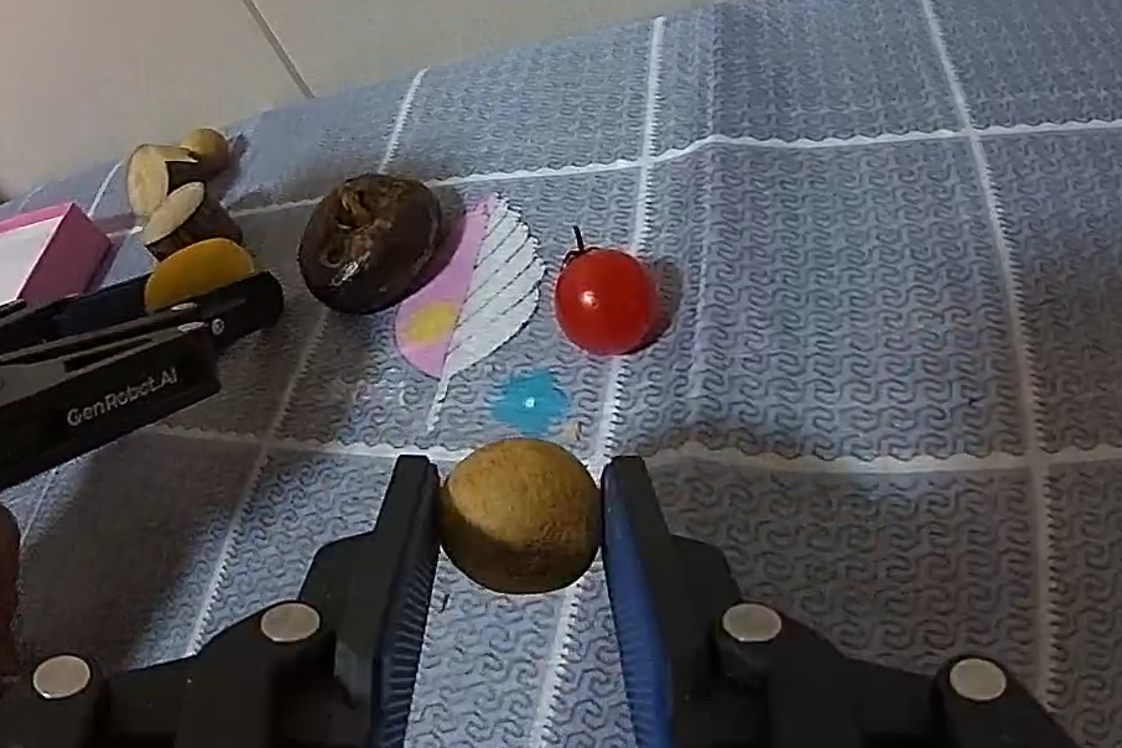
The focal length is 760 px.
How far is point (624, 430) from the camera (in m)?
0.183
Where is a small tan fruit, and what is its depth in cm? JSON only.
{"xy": [517, 507], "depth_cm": 11.0}
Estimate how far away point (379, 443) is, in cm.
20.6
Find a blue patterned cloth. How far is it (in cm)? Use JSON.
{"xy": [1053, 351], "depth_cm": 14.9}
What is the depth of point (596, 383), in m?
0.196
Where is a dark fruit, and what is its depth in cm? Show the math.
Location: (372, 239)
Opposite edges: (341, 311), (398, 177)
Size in pixels = √((398 − 341)² + (311 − 177)²) = 146 px
True size ≈ 4.6 cm
Distance from the camera = focal length × true size / size in pixels = 760 × 4.6 / 146 = 23.9 cm
